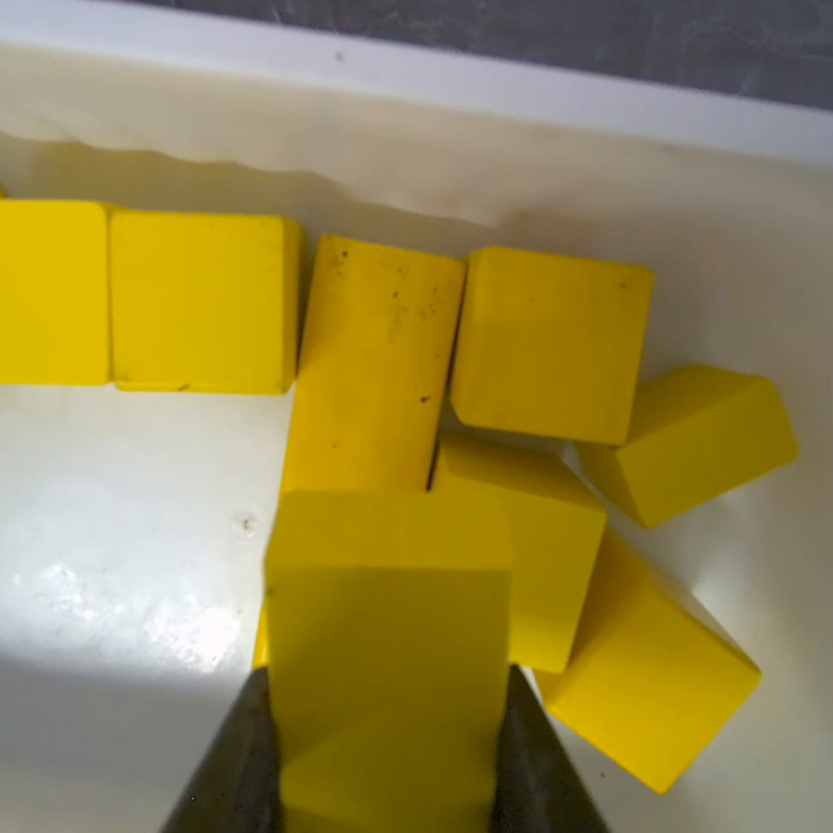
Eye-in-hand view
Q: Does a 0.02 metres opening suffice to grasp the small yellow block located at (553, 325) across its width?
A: no
